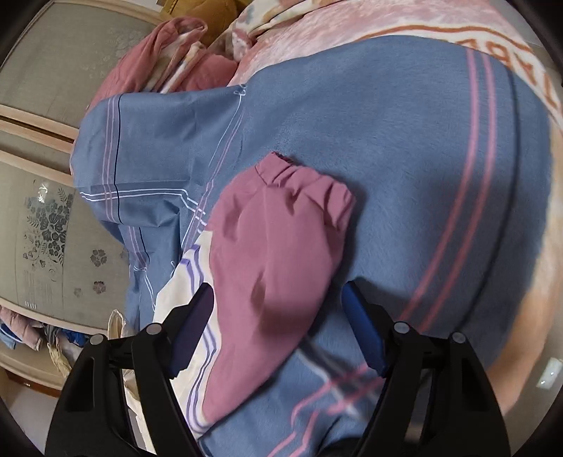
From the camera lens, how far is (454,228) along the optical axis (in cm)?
9.1

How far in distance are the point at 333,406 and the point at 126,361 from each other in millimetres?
111

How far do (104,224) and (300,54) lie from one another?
0.65 meters

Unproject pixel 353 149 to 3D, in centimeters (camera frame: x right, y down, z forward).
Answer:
(5.8, -6.3, 15.5)

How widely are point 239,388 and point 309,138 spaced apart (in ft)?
0.72

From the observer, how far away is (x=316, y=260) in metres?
0.12

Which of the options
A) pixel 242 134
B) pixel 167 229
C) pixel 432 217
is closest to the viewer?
pixel 432 217

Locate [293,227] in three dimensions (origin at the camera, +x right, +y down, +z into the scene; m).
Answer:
(0.008, -0.001, 0.121)

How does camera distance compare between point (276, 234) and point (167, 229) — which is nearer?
point (276, 234)

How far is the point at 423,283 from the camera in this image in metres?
0.10

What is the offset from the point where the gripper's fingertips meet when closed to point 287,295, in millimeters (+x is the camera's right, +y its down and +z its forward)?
(4, -1, -14)

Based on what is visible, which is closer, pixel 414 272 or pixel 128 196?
pixel 414 272

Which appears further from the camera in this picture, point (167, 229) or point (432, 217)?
point (167, 229)

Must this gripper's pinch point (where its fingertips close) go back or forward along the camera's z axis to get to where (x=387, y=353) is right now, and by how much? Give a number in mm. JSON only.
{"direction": "back", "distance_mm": 66}

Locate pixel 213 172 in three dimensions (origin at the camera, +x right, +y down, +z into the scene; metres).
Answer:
(-0.114, -0.101, 0.361)

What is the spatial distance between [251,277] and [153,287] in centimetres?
47.6

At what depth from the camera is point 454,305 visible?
3.20 inches

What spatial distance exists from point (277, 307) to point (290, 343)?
0.087 feet

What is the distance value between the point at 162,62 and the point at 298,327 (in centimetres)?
67.4

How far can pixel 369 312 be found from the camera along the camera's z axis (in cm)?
8.5

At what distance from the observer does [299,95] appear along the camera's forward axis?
22.0cm

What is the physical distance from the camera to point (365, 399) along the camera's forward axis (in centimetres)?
8.5

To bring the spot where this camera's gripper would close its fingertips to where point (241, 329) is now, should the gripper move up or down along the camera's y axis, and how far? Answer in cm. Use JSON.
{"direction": "down", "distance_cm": 2.8}

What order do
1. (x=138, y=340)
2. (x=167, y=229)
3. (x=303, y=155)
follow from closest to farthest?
(x=138, y=340)
(x=303, y=155)
(x=167, y=229)

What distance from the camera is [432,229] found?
0.10 metres

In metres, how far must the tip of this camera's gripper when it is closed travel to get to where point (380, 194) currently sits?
0.09

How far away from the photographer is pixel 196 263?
0.24 metres
